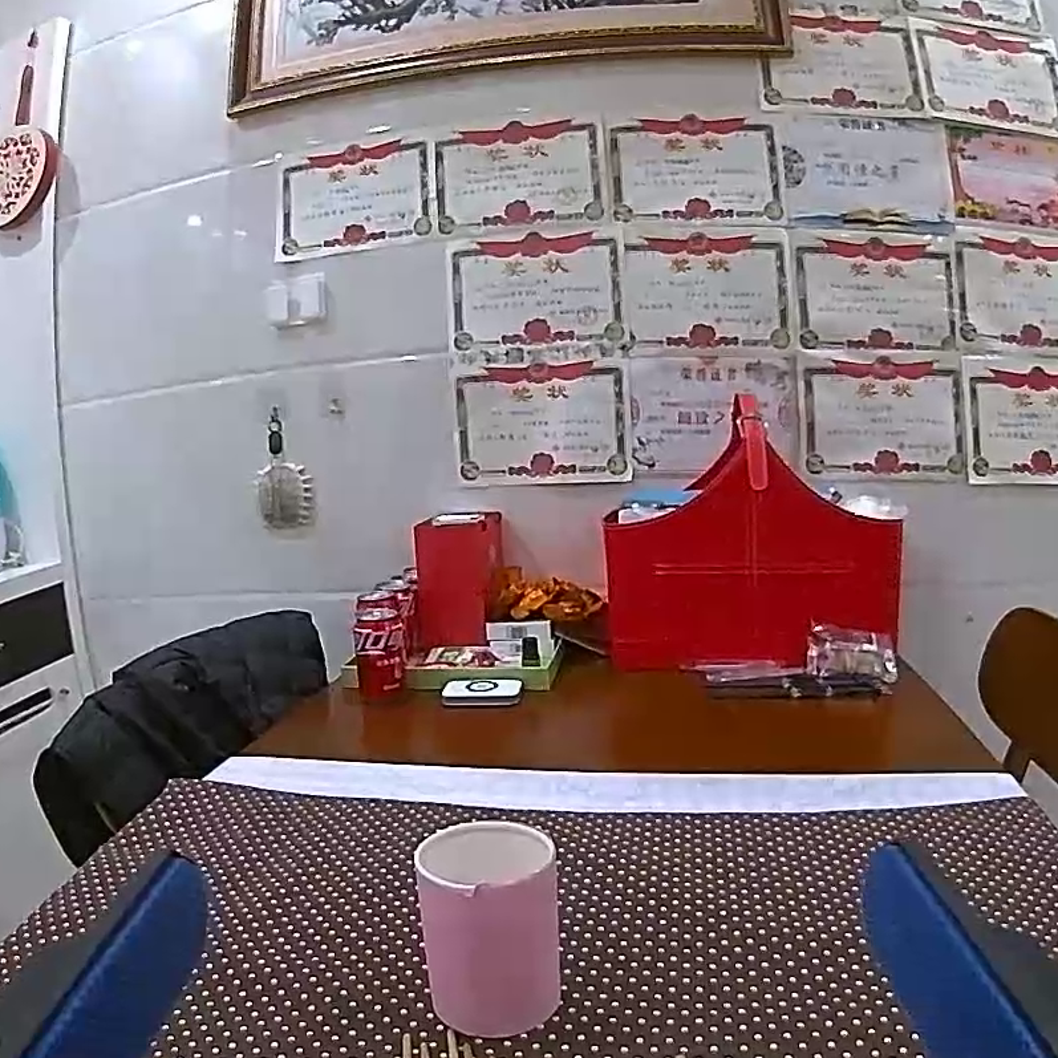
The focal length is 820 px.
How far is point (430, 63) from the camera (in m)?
1.112
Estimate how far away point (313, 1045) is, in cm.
42.5
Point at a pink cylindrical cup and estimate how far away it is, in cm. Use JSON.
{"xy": [489, 927], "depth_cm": 41.5}
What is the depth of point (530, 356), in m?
1.231
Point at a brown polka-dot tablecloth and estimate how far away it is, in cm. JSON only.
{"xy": [745, 931], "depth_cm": 51.8}
